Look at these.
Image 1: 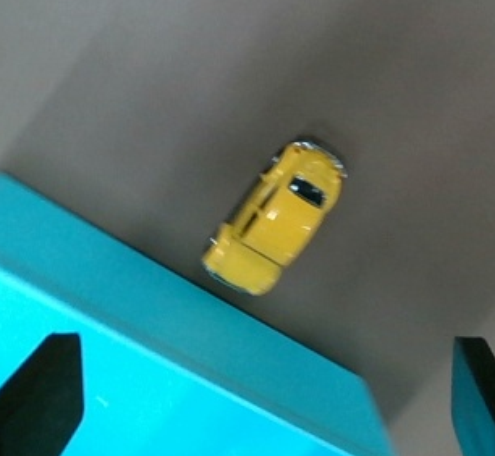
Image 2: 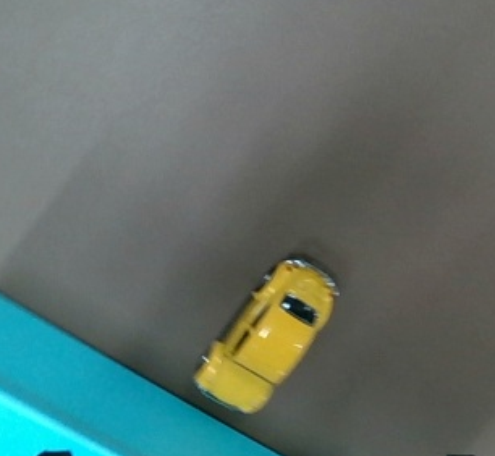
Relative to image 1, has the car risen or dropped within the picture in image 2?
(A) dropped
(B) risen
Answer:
A
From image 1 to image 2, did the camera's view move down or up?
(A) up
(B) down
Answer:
A
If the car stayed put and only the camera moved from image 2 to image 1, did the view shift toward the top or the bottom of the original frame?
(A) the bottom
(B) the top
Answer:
A
